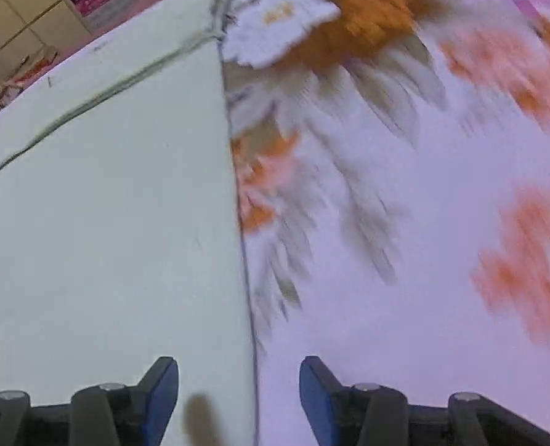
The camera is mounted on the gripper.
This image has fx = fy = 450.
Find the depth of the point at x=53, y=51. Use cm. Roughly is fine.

258 centimeters

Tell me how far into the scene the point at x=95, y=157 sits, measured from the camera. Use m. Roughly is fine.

0.36 meters

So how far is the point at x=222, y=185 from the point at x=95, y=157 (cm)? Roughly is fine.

16 centimeters

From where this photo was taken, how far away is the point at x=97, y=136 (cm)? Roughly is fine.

39 centimeters

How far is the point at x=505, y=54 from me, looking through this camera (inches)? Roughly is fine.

9 inches

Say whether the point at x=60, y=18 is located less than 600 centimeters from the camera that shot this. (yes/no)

yes

